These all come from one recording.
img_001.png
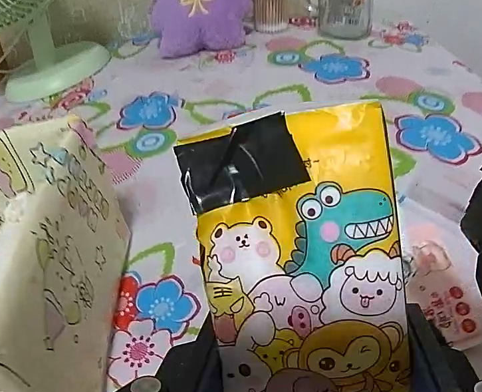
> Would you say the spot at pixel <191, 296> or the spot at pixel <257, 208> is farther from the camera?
the spot at pixel <191, 296>
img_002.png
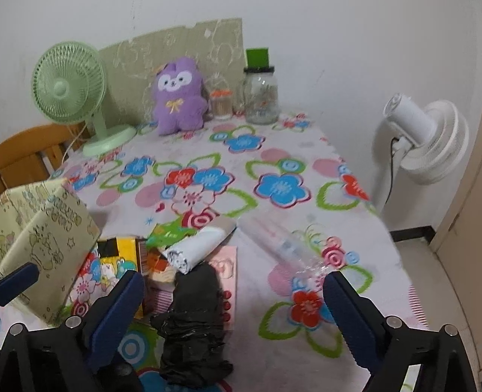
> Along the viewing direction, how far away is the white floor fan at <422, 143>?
19.7 inches
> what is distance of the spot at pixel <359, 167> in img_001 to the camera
3.5 inches
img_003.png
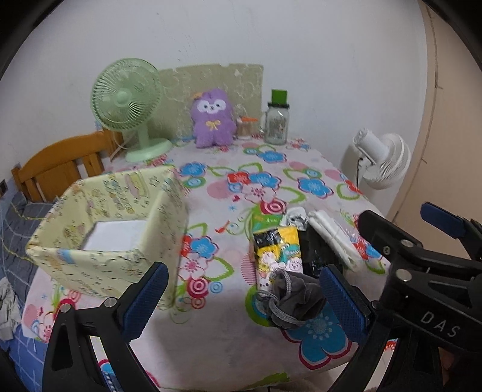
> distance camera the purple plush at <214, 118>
20.4 inches
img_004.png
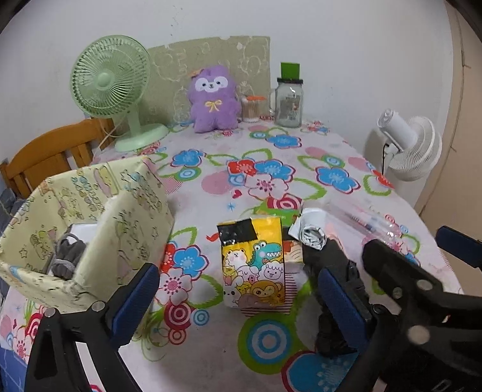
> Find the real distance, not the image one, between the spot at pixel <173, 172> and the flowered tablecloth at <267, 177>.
6.7 inches
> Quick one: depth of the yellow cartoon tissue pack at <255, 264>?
5.8 inches
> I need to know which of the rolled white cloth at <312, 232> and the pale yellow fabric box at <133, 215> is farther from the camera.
the rolled white cloth
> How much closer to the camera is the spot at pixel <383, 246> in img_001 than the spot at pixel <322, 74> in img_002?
19.6 inches
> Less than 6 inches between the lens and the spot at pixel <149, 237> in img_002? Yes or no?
no
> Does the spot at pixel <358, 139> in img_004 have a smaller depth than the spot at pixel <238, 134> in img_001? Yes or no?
no
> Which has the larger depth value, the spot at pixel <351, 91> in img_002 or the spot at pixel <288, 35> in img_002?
the spot at pixel <351, 91> in img_002
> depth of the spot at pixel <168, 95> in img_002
20.1 inches
